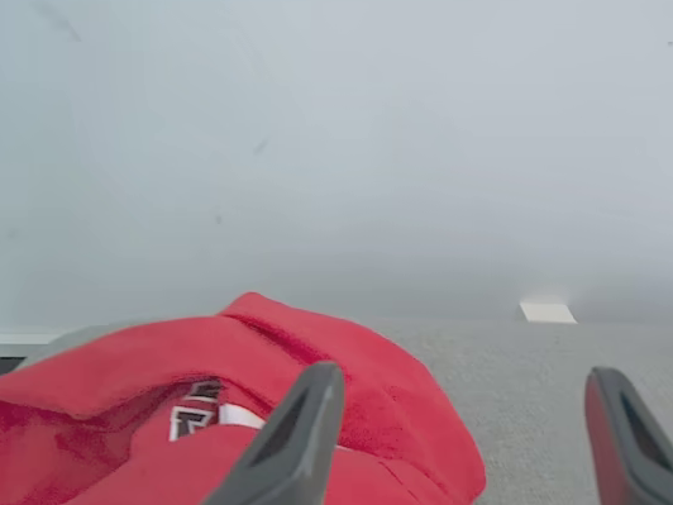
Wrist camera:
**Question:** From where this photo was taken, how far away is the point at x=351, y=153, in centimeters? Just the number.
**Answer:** 61.0

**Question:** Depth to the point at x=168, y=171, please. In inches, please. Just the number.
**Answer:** 24.2

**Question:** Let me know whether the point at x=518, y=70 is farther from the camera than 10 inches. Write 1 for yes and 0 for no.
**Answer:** 1

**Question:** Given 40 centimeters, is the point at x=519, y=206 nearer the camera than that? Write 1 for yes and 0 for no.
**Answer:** 0

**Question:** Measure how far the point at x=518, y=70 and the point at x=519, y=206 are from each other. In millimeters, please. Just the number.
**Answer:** 150

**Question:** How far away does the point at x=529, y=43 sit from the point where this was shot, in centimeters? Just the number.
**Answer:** 54.2

